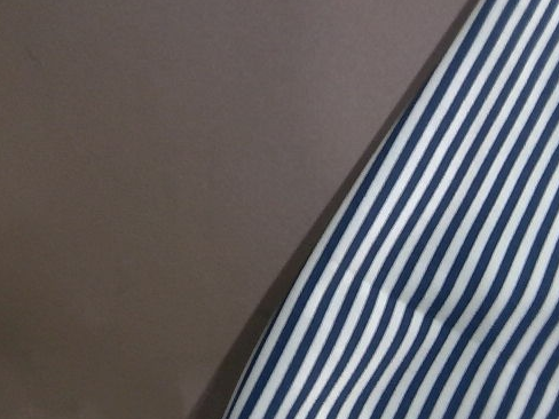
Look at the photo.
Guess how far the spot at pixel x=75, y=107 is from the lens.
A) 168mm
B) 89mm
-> A)
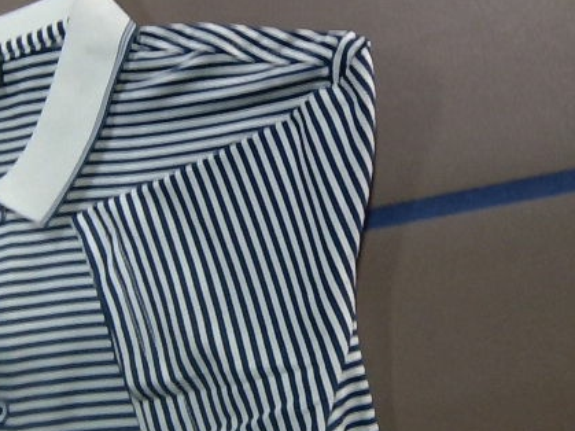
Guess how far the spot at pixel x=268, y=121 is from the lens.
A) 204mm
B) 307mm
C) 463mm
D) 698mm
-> B)
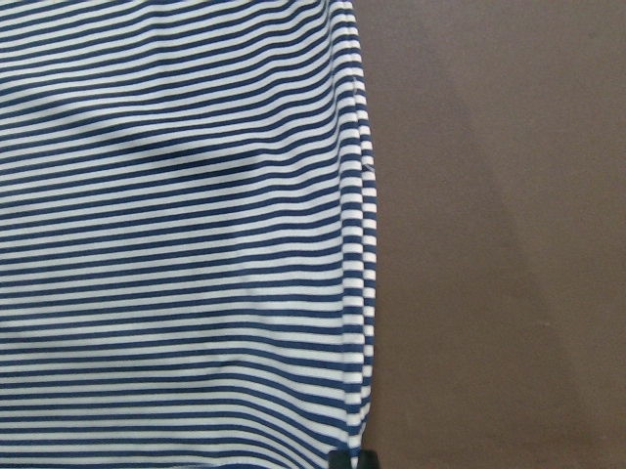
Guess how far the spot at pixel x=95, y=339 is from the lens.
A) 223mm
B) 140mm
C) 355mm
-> A)
